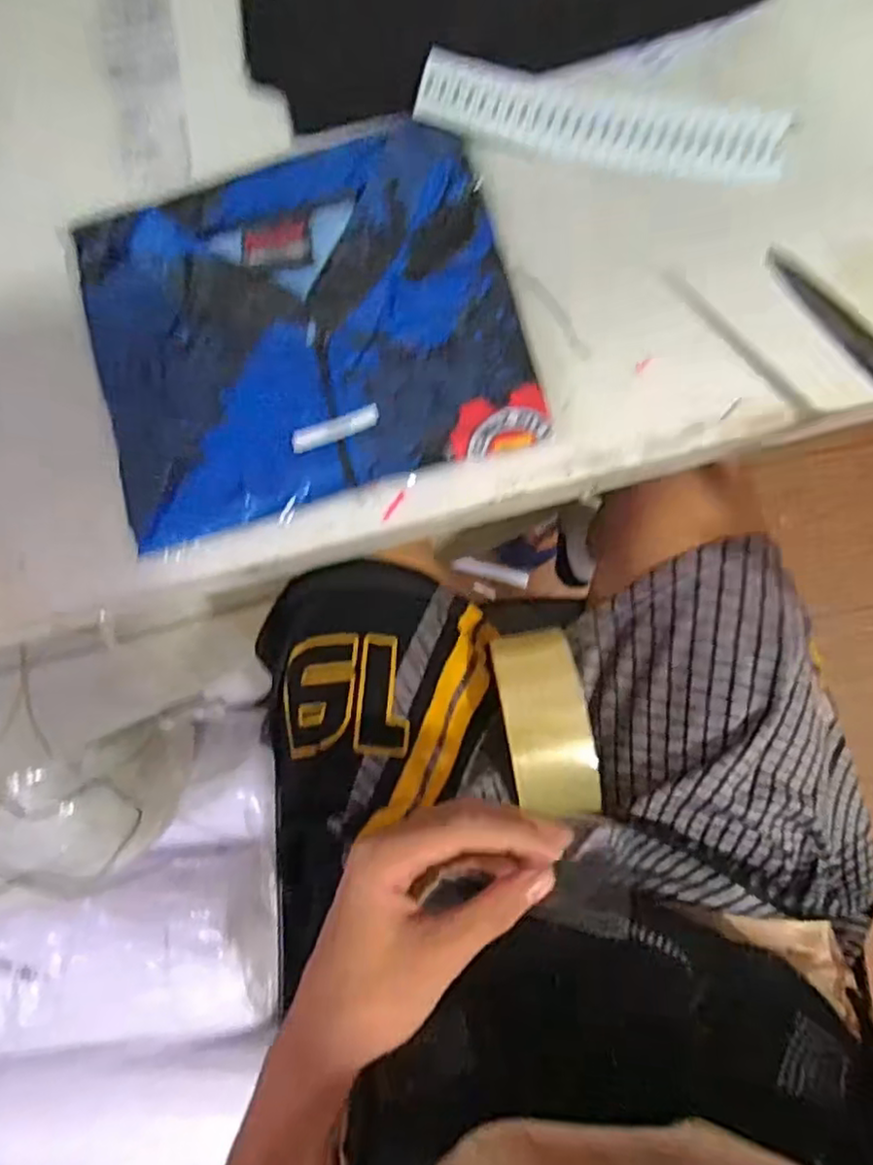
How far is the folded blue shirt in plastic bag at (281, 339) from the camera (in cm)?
35.8
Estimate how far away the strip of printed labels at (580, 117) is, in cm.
37.1
